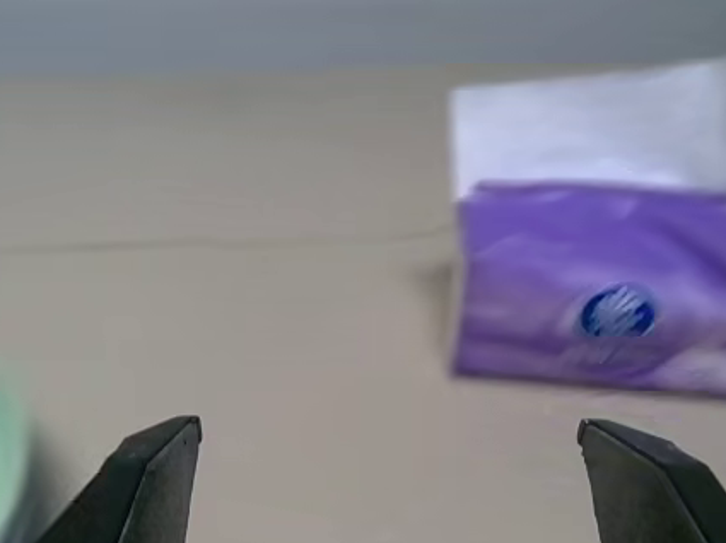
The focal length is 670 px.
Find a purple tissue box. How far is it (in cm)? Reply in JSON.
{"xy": [593, 286], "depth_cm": 24.9}
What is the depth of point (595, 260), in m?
0.25
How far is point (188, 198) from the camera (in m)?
0.47
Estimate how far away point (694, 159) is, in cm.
26.5
